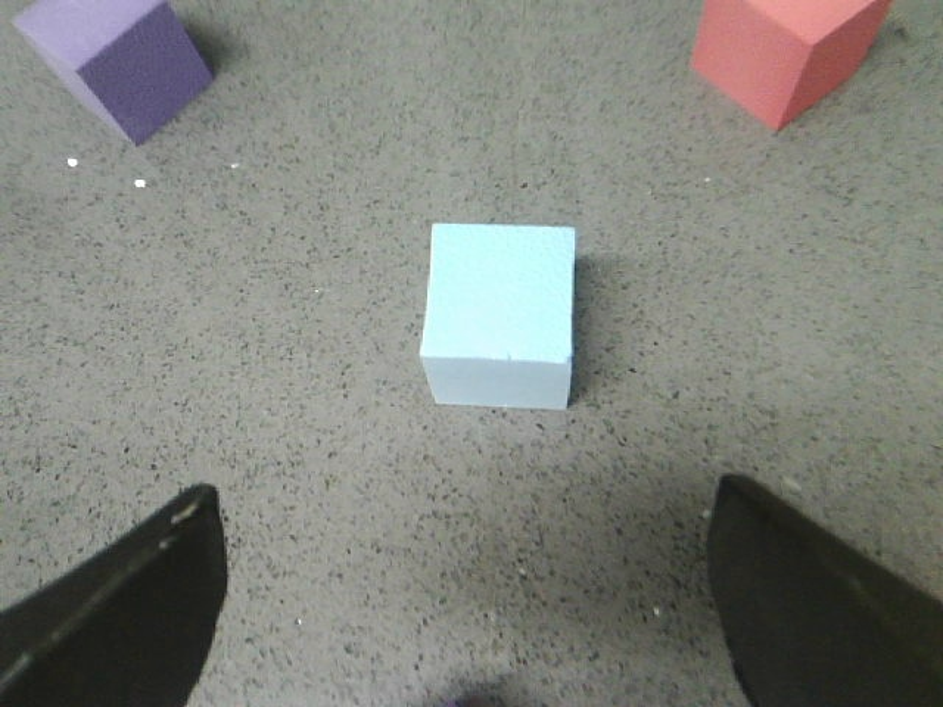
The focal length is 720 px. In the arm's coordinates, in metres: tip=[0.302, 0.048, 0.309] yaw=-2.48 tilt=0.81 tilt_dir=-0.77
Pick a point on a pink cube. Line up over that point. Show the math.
Pink cube: at (774, 55)
Where the gripper would land: (554, 621)
Gap right in the image ≈ 0.120 m
Gap up in the image ≈ 0.241 m
Image right, in the arm's axes = (cos(yaw), sin(yaw)) = (cos(-2.48), sin(-2.48)) = (-0.789, -0.614)
Image up, in the arm's axes = (-sin(yaw), cos(yaw)) = (0.614, -0.789)
Move = gap right × image right + gap up × image up = 0.120 × (-0.789, -0.614) + 0.241 × (0.614, -0.789) = (0.053, -0.264) m
New position = tip + move = (0.302, 0.048) + (0.053, -0.264) = (0.355, -0.216) m
Length of the move = √(0.053² + (-0.264)²) = 0.269 m
Lined up before the move (within 0.02 m)? 0.269 ≥ 0.02, so no
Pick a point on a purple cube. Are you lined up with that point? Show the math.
Purple cube: at (123, 55)
Where the gripper would land: (554, 621)
Gap right in the image ≈ -0.197 m
Gap up in the image ≈ 0.268 m
Image right, in the arm's axes = (cos(yaw), sin(yaw)) = (cos(-2.48), sin(-2.48)) = (-0.789, -0.614)
Image up, in the arm's axes = (-sin(yaw), cos(yaw)) = (0.614, -0.789)
Move = gap right × image right + gap up × image up = -0.197 × (-0.789, -0.614) + 0.268 × (0.614, -0.789) = (0.320, -0.090) m
New position = tip + move = (0.302, 0.048) + (0.320, -0.090) = (0.622, -0.042) m
Length of the move = √(0.320² + (-0.090)²) = 0.332 m
Lined up (within 0.02 m)? 0.332 ≥ 0.02, so no
